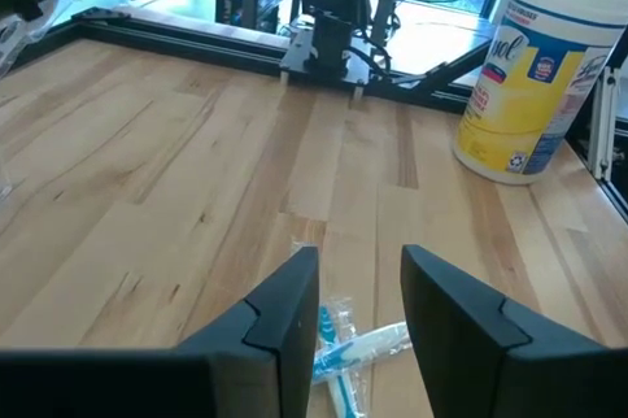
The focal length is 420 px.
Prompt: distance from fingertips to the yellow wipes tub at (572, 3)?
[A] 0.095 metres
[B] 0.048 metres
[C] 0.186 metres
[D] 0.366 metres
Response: D

